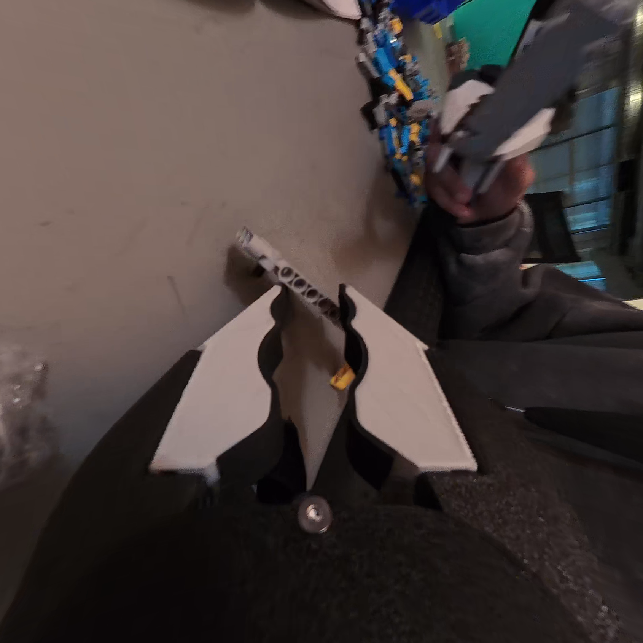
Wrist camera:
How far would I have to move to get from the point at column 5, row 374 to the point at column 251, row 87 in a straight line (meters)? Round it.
Just about 0.17 meters.
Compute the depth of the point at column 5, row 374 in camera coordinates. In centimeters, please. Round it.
6 centimeters or so.
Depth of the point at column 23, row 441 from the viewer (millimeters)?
60 millimeters from the camera.
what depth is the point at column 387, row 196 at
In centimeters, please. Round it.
Around 34 centimeters.
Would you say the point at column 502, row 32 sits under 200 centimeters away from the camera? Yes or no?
Yes
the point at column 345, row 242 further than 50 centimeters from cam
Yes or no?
No
